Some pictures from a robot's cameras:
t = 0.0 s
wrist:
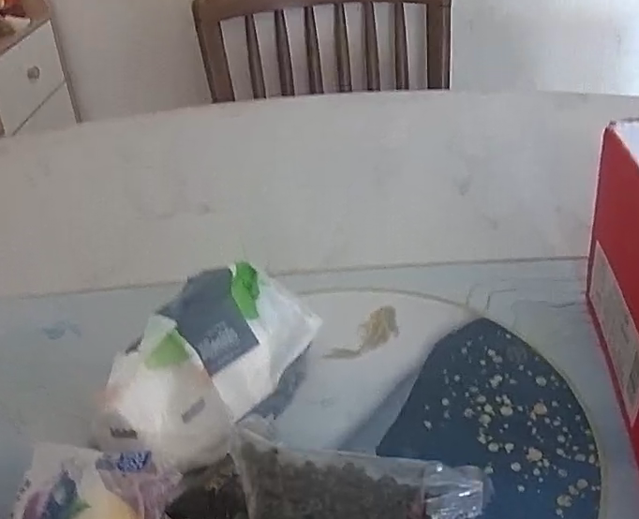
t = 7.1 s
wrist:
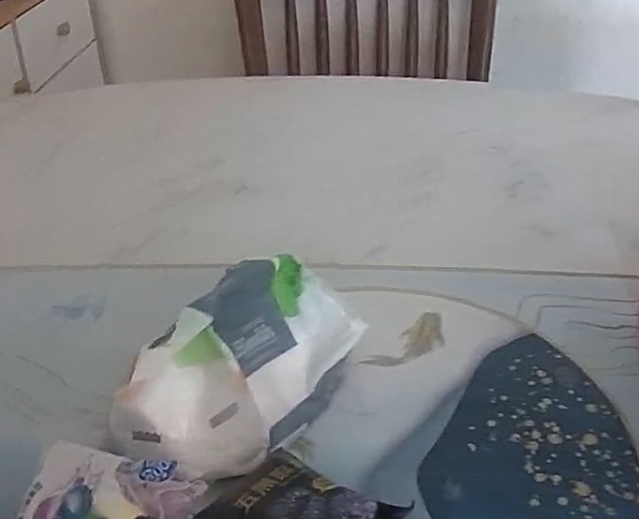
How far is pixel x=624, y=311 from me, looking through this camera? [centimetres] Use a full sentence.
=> Relative to the camera, pixel x=624, y=311 sits at a depth of 36.5 centimeters.
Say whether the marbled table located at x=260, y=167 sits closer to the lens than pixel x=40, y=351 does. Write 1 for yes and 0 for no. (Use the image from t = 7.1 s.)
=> 0
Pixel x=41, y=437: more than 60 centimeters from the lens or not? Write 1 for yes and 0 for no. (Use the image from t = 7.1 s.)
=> 0
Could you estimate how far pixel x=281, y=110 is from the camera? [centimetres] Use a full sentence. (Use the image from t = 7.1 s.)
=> Pixel x=281, y=110 has a depth from the camera of 59.4 centimeters.
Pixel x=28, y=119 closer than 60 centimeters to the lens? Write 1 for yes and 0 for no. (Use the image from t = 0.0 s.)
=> 0
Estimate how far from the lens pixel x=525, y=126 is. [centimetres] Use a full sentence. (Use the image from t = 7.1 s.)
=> The photo places pixel x=525, y=126 at a depth of 55.7 centimeters.
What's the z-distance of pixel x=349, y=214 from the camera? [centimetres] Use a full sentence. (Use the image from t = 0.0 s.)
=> Measured from the camera, pixel x=349, y=214 is 48.6 centimeters away.
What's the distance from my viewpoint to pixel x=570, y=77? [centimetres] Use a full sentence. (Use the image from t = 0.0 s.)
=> Measured from the camera, pixel x=570, y=77 is 128.8 centimeters away.
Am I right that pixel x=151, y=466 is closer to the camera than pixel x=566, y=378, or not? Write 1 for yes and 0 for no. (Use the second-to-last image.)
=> 1
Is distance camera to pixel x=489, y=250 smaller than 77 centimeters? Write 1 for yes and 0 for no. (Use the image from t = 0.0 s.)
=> 1
